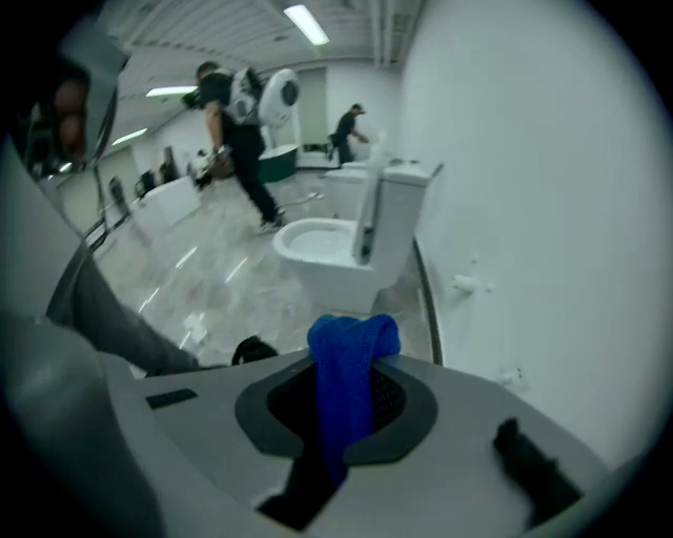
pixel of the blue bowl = Not visible
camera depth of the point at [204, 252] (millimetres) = 1227
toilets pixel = [341, 236]
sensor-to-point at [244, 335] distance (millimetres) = 760
